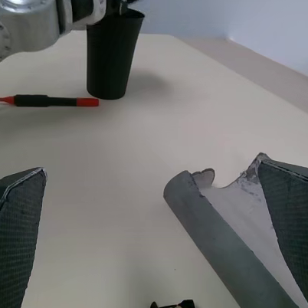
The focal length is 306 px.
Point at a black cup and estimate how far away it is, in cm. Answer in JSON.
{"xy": [114, 47], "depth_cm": 39.3}
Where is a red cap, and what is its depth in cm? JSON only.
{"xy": [87, 102], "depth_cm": 41.6}
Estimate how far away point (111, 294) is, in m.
0.20
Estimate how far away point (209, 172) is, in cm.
28.8
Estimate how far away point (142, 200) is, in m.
0.28
